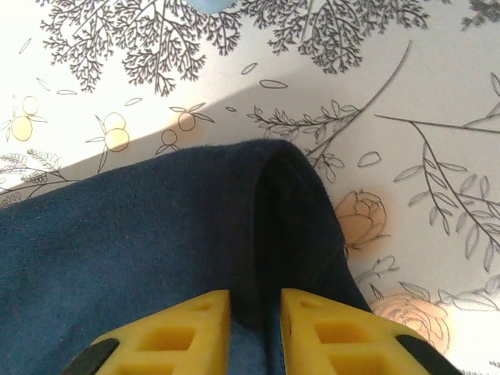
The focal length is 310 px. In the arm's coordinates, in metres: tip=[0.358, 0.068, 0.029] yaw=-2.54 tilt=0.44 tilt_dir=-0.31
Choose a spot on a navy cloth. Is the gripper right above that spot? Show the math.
Navy cloth: pixel (156, 234)
Going straight down, the gripper lands at: (258, 299)
Gap right in the image: about -0.037 m
Gap up in the image: about 0.018 m
Image right, in the arm's axes = (cos(yaw), sin(yaw)) = (cos(-2.54), sin(-2.54)) = (-0.824, -0.566)
Image up, in the arm's axes = (-sin(yaw), cos(yaw)) = (0.566, -0.824)
Move = gap right * image right + gap up * image up = -0.037 * (-0.824, -0.566) + 0.018 * (0.566, -0.824) = (0.041, 0.006) m
Target = tip + move = (0.358, 0.068) + (0.041, 0.006) = (0.399, 0.074) m
Length of the move = sqrt(0.041^2 + 0.006^2) = 0.041 m
Lined up (within 0.02 m)? 0.041 >= 0.02, so no
